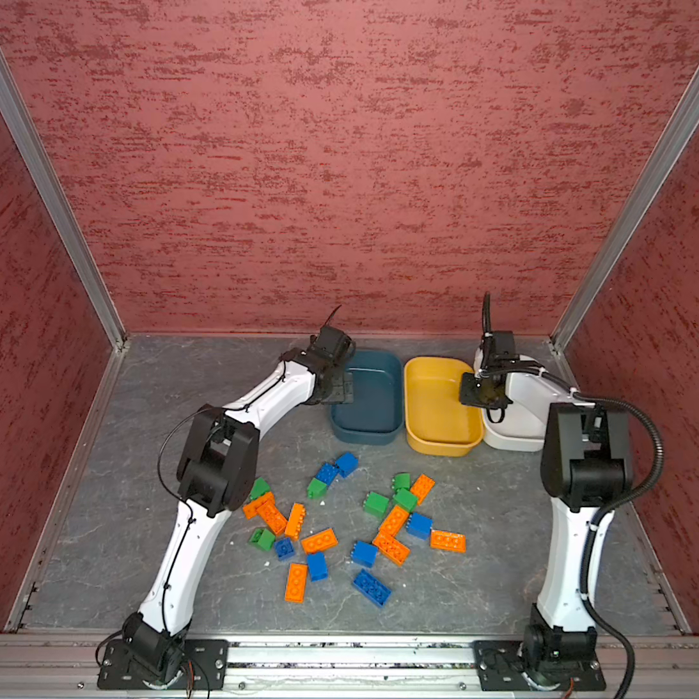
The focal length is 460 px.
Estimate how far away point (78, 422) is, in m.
1.10
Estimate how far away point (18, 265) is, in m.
0.87
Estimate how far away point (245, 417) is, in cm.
63.8
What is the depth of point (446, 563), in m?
0.87
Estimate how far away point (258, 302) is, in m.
1.19
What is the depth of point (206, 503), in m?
0.65
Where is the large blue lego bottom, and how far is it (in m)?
(365, 582), 0.846 m
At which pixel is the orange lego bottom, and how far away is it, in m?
(296, 578), 0.843 m
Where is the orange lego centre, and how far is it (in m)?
(313, 545), 0.883 m
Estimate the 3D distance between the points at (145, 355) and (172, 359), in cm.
7.3
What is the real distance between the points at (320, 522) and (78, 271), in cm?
79.7
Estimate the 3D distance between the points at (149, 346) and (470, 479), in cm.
86.2
